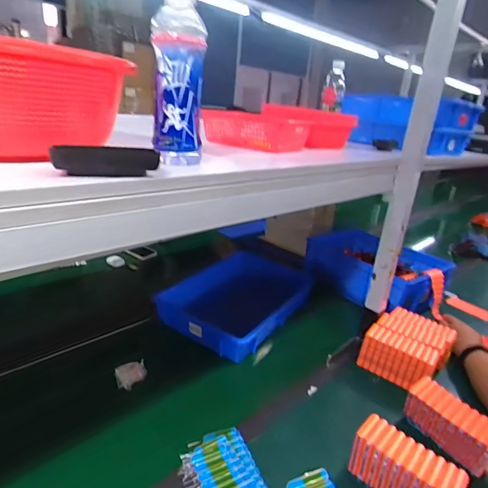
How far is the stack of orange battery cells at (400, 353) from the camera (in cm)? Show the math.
Opposite edges: (368, 329), (443, 366)
True span ≈ 21.4 cm
Span in the image = √((443 - 368)² + (366 - 329)²) = 84 px
Focal length ≈ 370 px
Depth = focal length · true span / span in the image = 370 · 21.4 / 84 = 94.3 cm
